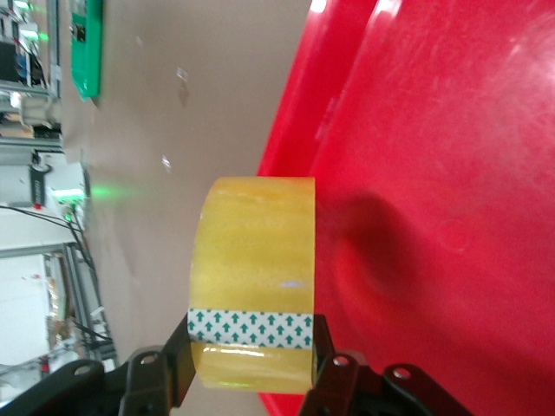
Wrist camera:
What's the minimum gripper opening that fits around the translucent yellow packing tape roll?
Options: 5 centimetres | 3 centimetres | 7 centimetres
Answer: 5 centimetres
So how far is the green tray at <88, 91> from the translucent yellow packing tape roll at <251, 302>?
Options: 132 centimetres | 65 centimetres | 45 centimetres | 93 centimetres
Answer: 93 centimetres
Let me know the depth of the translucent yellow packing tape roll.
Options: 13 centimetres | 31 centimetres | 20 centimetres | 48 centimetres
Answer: 13 centimetres
